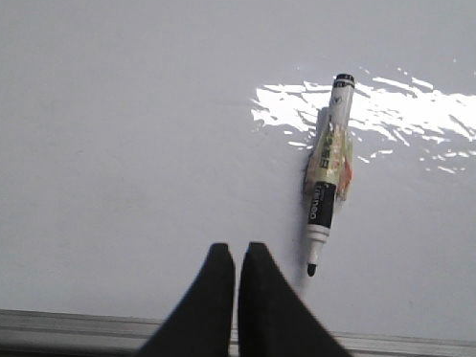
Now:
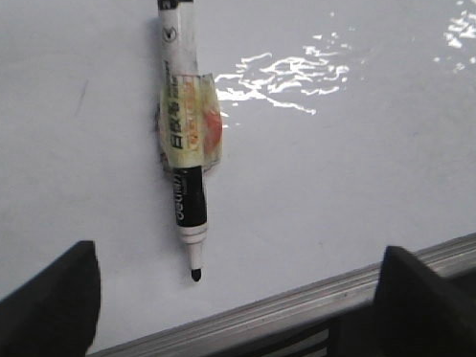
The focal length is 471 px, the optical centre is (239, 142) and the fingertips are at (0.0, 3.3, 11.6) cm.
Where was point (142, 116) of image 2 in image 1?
[298, 159]
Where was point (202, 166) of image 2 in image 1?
[336, 187]
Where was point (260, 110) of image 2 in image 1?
[380, 181]
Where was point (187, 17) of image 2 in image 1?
[349, 94]
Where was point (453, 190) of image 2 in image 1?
out of view
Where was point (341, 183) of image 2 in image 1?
[434, 256]
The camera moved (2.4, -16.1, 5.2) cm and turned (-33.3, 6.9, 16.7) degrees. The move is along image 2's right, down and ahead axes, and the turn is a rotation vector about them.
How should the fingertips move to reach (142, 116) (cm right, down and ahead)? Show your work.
Match in image 1: (298, 159)
Lens distortion: small
Without the rotation = (298, 159) rotated by (33.3, -6.9, -16.7) degrees = (203, -152)
Shift in y = -152 - 116 = -268 px
Pixels from centre = -152 - 142 = -294 px
Depth = (focal length * move down - pixels from centre * move ahead) / shift = (471 * (-16.1) - (-294) * 5.2) / (-268) = (-7583.1 - (-1528.8)) / (-268) = -6054.3 / (-268) = 22.6 cm
Right of the camera = (x - centre x) * depth / focal length = (142 - 239) * 22.6 / 471 = -4.7 cm
Down from the camera = (y - centre y) * depth / focal length = (116 - 142) * 22.6 / 471 = -1.2 cm
From the fingertips = (right, down, depth) - fingertips = (-4.7, -1.2, 22.6) - (0.0, 3.3, 11.6) = (-4.7, -4.5, 11.0) cm
If I closed now, would that point be between the fingertips? no
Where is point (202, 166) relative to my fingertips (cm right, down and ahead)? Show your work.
Match in image 1: (336, 187)
Lens distortion: small
Without the rotation = (336, 187) rotated by (33.3, -6.9, -16.7) degrees = (252, -128)
Shift in y = -128 - 166 = -294 px
Pixels from centre = -128 - 142 = -270 px
Depth = (focal length * move down - pixels from centre * move ahead) / shift = (471 * (-16.1) - (-270) * 5.2) / (-294) = (-7583.1 - (-1404)) / (-294) = -6179.1 / (-294) = 21.0 cm
Right of the camera = (x - centre x) * depth / focal length = (202 - 239) * 21.0 / 471 = -1.6 cm
Down from the camera = (y - centre y) * depth / focal length = (166 - 142) * 21.0 / 471 = 1.1 cm
From the fingertips = (right, down, depth) - fingertips = (-1.6, 1.1, 21.0) - (0.0, 3.3, 11.6) = (-1.6, -2.2, 9.4) cm
If I closed now, would that point be between the fingertips? no
